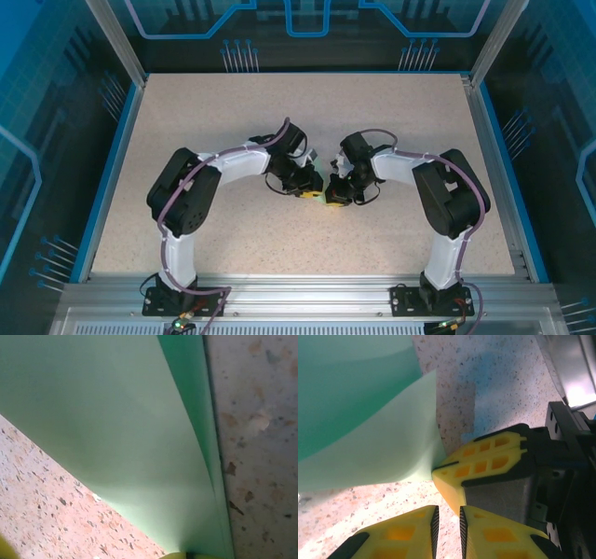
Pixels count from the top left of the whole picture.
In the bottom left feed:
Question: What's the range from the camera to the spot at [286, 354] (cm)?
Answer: approximately 5.1 centimetres

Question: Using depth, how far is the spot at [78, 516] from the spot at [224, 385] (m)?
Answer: approximately 0.086 metres

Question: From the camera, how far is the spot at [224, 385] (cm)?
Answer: approximately 6.2 centimetres

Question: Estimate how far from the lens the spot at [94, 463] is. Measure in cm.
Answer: approximately 10.0 centimetres

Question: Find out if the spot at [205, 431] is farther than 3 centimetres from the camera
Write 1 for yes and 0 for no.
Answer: 1

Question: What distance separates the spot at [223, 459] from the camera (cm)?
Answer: approximately 7.0 centimetres

